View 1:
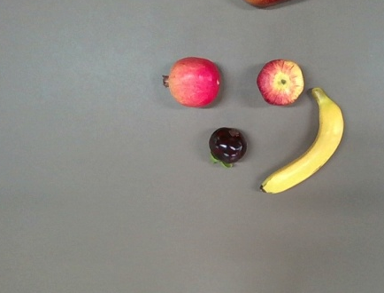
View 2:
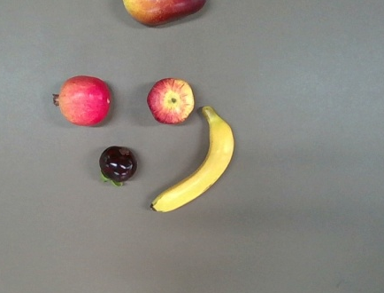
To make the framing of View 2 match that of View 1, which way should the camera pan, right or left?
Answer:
left
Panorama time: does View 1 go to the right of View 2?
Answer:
no
